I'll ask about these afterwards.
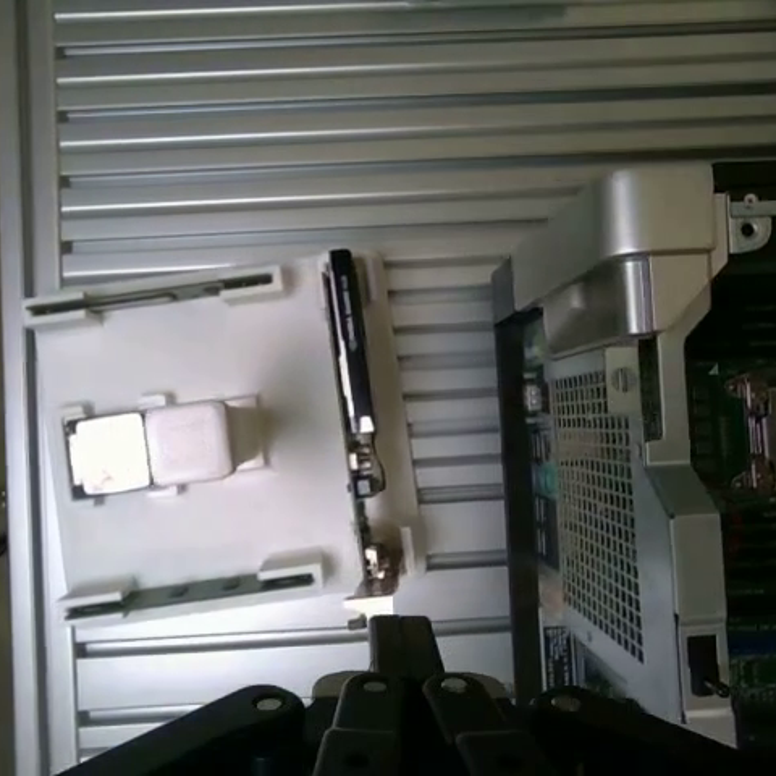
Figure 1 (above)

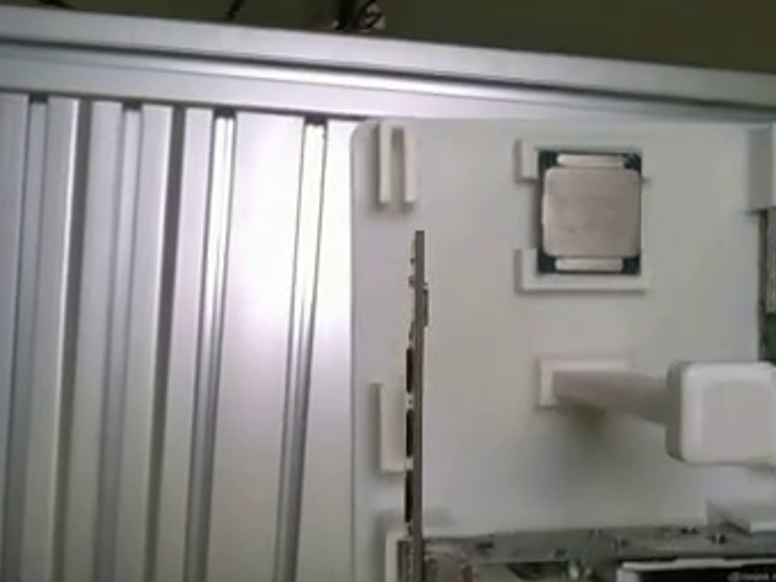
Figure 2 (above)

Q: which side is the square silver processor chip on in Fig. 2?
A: Right.
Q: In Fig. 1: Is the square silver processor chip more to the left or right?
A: Left.
